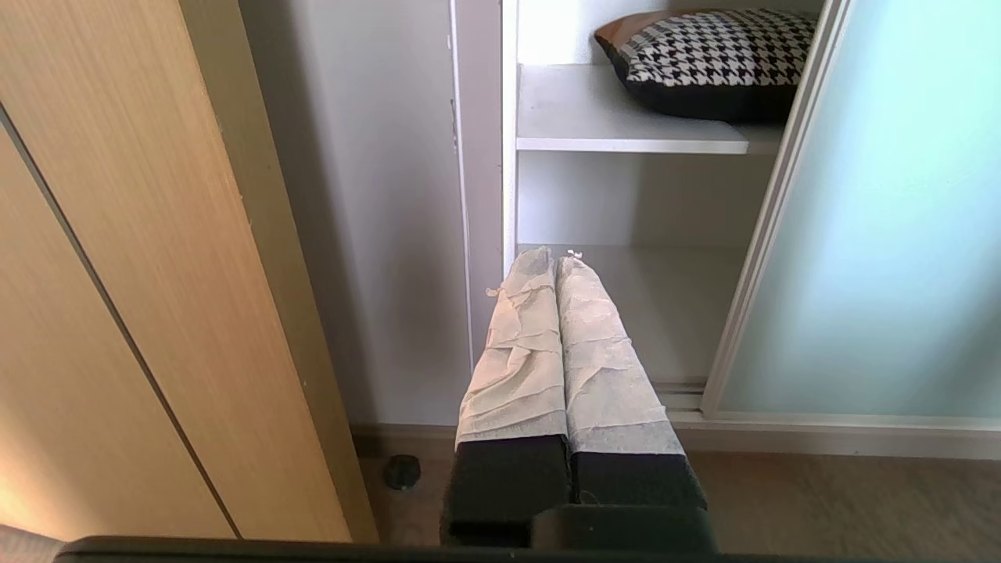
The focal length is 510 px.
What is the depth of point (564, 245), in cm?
131.1
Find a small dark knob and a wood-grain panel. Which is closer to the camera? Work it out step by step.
Small dark knob: pixel (401, 472), depth ≈ 84.3 cm
Wood-grain panel: pixel (134, 273), depth ≈ 35.3 cm
Compare the depths: 35.3 < 84.3
Closer to the camera: wood-grain panel
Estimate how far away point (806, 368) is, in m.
0.804
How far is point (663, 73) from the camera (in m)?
0.688
